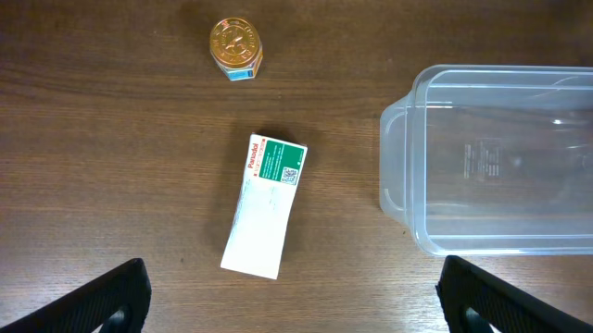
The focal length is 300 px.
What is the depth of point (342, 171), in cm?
29.9
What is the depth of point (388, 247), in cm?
30.3
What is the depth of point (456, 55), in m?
0.31
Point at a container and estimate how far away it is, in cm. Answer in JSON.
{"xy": [486, 177], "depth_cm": 31.1}
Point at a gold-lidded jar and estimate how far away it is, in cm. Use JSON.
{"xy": [235, 43], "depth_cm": 23.9}
